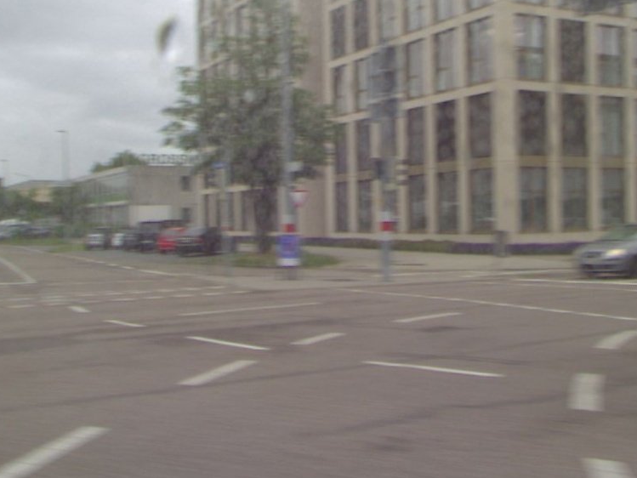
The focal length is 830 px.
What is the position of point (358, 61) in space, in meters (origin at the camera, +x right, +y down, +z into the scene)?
(2.44, -10.42, 50.84)

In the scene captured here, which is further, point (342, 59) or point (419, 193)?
point (342, 59)

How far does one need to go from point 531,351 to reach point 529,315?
352 cm

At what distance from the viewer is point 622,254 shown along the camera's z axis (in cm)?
2140

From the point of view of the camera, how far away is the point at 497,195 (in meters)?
39.6

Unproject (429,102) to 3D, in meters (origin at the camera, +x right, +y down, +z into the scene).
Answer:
(5.91, -6.95, 44.16)

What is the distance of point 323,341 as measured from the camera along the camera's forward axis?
10244 millimetres

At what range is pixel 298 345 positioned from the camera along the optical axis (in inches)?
390

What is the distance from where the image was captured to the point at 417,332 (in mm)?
11016

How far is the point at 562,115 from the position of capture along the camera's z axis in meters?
41.4

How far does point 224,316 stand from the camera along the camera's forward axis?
13.2 metres

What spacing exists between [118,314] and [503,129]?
2854 centimetres

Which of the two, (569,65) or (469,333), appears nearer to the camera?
(469,333)

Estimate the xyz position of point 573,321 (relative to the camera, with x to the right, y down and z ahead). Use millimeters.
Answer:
(3560, 1116, 11672)

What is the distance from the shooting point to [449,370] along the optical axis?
26.5 ft

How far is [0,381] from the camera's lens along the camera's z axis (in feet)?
25.8

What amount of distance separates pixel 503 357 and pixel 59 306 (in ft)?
32.3

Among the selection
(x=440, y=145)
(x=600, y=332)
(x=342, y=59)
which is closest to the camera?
(x=600, y=332)

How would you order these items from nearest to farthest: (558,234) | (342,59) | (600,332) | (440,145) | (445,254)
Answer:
(600,332), (445,254), (558,234), (440,145), (342,59)

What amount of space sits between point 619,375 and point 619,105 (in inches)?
1523

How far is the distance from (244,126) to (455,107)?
1324 cm

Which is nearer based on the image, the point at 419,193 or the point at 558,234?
the point at 558,234

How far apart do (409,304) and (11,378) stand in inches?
320
